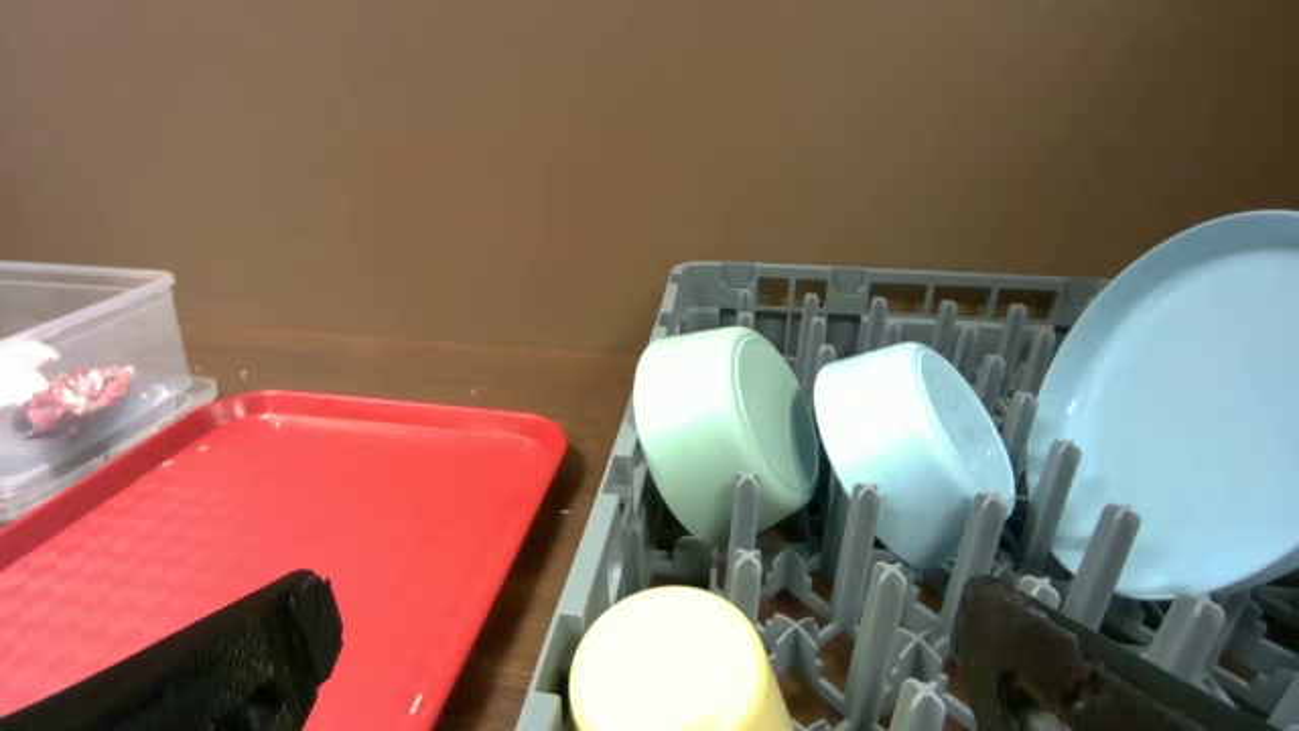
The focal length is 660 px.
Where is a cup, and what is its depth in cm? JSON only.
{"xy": [670, 673], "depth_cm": 18.4}
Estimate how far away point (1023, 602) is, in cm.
8.0
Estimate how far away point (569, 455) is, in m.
0.483
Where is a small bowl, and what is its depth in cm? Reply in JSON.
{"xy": [908, 429], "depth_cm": 30.0}
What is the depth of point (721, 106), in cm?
54.6
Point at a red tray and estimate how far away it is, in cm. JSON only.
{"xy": [368, 490], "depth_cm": 43.8}
